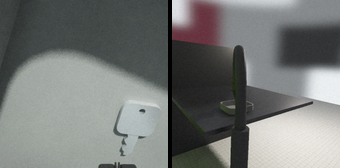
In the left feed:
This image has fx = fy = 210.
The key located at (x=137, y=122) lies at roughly 131mm from the camera.
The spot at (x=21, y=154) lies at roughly 152mm from the camera.
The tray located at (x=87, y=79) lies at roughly 120mm from the camera.
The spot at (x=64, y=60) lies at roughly 115mm from the camera.
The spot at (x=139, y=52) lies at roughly 112mm from the camera.
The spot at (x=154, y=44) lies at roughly 109mm from the camera.
